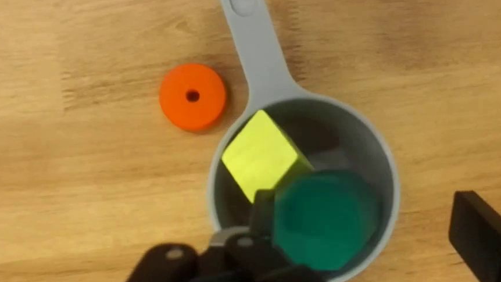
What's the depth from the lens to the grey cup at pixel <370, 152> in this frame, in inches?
8.3 inches
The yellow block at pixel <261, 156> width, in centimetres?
3.0 centimetres
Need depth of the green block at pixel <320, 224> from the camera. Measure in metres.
0.179 metres
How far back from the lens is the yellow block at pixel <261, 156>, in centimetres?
18.1 centimetres
